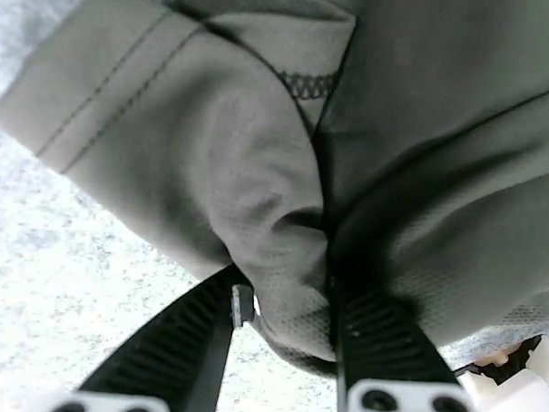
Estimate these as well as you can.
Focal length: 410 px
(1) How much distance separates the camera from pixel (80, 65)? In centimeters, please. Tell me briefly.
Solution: Maybe 9.3 cm.
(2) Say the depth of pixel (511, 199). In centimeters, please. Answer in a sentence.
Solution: Pixel (511, 199) sits about 12.0 cm away.
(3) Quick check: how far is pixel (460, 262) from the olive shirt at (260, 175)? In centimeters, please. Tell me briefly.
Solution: Straight line: 6.4 cm.
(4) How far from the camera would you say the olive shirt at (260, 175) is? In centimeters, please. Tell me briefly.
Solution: 10.2 cm, roughly.
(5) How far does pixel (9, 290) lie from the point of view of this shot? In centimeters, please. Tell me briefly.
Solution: Close to 13.9 cm.
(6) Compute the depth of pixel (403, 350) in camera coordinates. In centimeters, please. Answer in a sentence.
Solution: The camera is 9.0 cm from pixel (403, 350).
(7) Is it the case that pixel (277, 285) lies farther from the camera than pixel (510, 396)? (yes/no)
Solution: no
